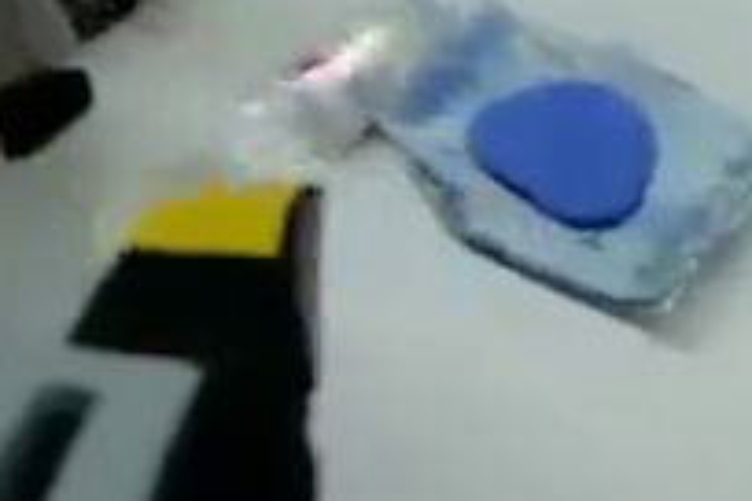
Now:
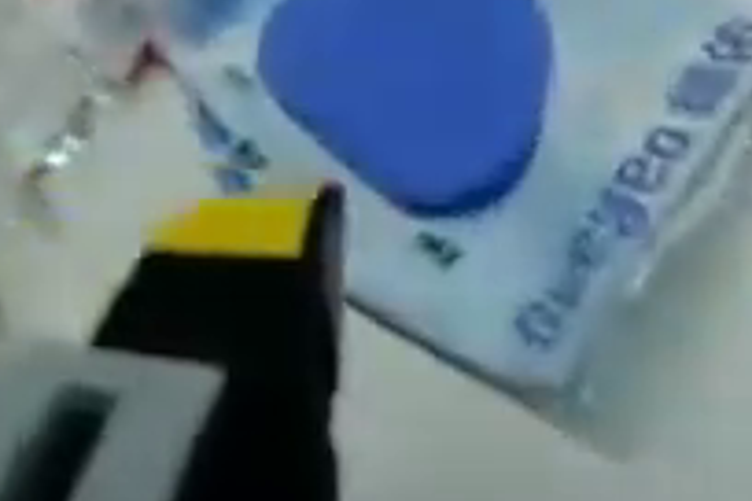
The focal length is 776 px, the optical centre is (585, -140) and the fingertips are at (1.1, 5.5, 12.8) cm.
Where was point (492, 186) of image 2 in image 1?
[620, 214]
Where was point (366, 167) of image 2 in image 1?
[540, 201]
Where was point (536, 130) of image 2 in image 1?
[647, 187]
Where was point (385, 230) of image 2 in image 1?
[554, 235]
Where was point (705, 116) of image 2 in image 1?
[741, 180]
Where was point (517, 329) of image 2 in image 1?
[634, 277]
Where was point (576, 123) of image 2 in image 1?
[670, 184]
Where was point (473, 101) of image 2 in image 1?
[609, 170]
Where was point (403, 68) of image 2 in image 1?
[568, 150]
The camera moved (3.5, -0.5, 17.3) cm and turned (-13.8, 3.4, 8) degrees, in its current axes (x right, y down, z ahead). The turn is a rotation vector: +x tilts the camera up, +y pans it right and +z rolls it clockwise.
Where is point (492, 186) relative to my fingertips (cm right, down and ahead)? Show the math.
Match in image 1: (620, 214)
Lens distortion: too large to triangulate
Depth ≈ 17.2 cm
Right of the camera ≈ -2.2 cm
Down from the camera ≈ 7.8 cm
Offset = (right, down, depth) − fingertips = (-2.2, 7.8, 17.2) − (1.1, 5.5, 12.8) = (-3.3, 2.3, 4.4) cm
Is that point where the fingertips would close? no
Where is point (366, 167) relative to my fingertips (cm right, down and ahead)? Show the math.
Match in image 1: (540, 201)
Lens distortion: too large to triangulate
Depth ≈ 18.7 cm
Right of the camera ≈ -5.8 cm
Down from the camera ≈ 8.1 cm
Offset = (right, down, depth) − fingertips = (-5.8, 8.1, 18.7) − (1.1, 5.5, 12.8) = (-6.9, 2.6, 5.9) cm
Is that point where the fingertips would close? no
